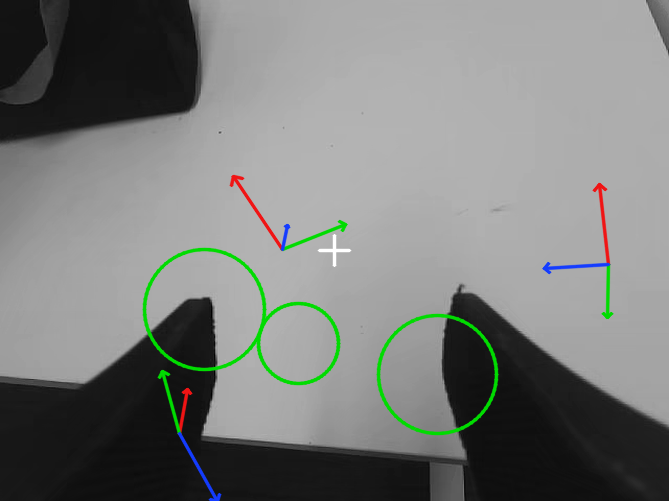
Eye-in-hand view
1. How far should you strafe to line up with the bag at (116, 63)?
left: 0.160 meters
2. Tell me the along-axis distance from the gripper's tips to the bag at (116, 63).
0.321 meters
